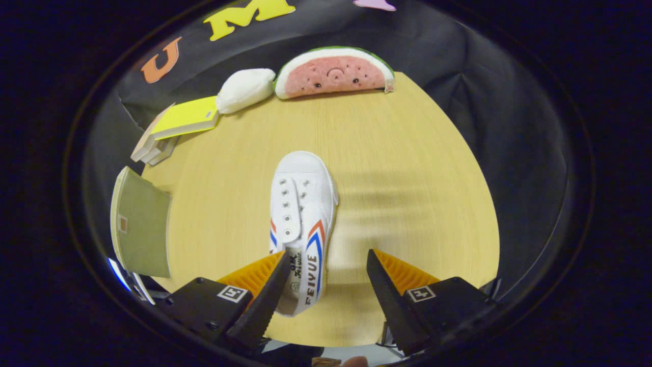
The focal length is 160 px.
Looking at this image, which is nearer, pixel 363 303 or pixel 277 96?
pixel 363 303

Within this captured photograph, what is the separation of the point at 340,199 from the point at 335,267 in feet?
0.349

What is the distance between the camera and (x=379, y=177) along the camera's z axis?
0.235m

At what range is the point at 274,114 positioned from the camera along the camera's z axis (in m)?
0.358

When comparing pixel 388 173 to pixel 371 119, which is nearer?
pixel 388 173

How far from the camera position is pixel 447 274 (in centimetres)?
14.2

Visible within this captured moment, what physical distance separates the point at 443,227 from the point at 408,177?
3.93 inches

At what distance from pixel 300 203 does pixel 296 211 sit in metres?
0.015

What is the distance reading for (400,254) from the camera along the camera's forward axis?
0.178 meters

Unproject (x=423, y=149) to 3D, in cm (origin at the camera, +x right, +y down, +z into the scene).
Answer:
(15.9, -7.5, 24.4)

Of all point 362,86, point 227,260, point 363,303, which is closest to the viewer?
point 363,303

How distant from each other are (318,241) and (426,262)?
142mm

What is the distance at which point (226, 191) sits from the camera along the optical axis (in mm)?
278

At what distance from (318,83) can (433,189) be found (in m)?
0.348

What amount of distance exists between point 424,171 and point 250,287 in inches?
10.48

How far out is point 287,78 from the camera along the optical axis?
293 mm

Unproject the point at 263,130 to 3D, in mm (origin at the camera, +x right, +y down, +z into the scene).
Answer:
(-155, -149, 336)

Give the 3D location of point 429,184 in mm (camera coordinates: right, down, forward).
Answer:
(145, -4, 212)

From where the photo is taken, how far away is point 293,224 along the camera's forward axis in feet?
0.582

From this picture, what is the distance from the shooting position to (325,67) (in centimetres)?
26.6

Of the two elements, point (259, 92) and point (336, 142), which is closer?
point (336, 142)

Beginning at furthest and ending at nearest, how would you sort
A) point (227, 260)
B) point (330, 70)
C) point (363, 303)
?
point (330, 70)
point (227, 260)
point (363, 303)

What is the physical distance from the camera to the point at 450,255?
0.155 metres
